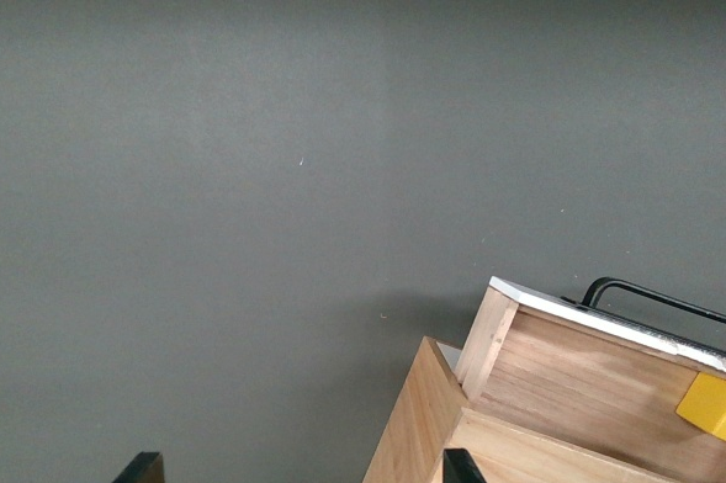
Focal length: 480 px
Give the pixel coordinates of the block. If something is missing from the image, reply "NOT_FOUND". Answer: column 704, row 403
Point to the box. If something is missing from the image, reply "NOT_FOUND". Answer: column 413, row 467
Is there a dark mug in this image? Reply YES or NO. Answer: NO
